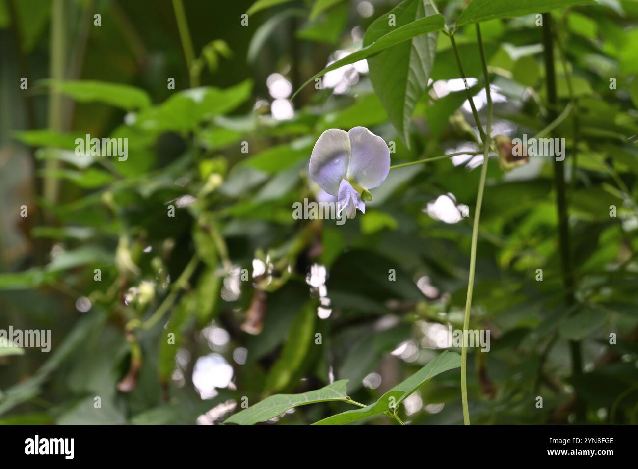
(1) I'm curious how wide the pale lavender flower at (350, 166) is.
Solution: About 25 mm
